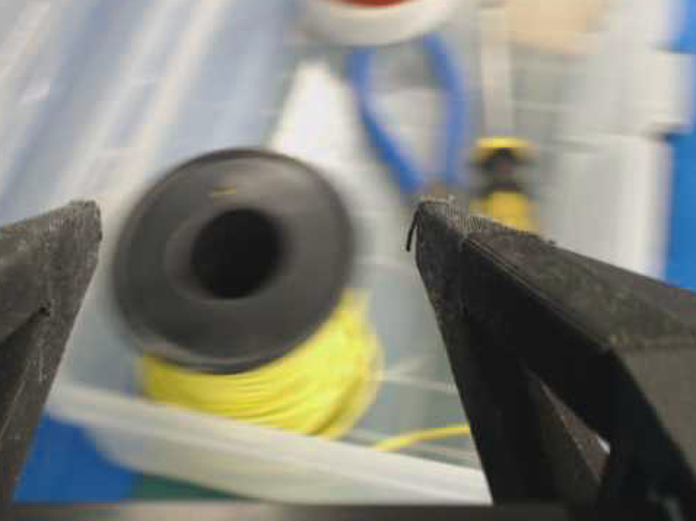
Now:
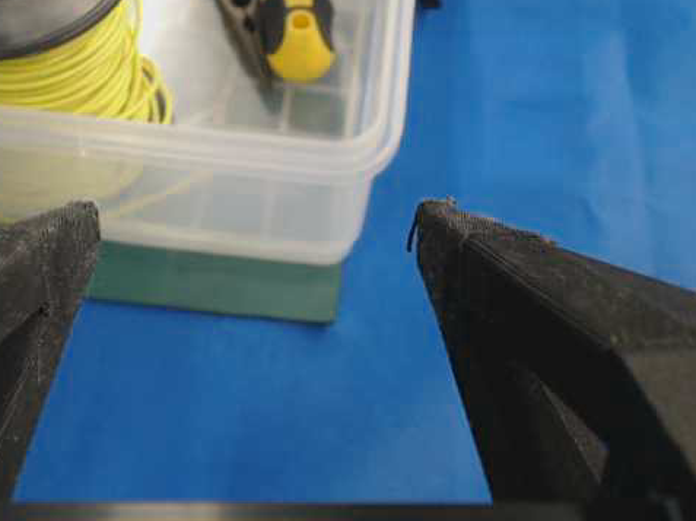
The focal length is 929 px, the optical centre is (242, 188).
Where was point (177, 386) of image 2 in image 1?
out of view
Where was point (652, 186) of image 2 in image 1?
out of view
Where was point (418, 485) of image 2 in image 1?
out of view
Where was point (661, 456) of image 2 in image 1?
on the gripper
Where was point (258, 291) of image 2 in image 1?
out of view
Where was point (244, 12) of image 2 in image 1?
hidden
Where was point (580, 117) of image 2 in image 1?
out of view
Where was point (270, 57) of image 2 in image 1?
hidden
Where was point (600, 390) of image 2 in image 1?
on the gripper
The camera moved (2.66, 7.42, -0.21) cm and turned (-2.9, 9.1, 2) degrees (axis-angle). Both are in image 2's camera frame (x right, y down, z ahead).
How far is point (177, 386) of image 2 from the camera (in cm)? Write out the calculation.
Match in image 1: out of view, so can't triangulate
Depth by eye ≈ 30.7 cm
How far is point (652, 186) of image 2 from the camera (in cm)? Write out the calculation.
Match in image 1: out of view, so can't triangulate
Depth by eye ≈ 34.8 cm
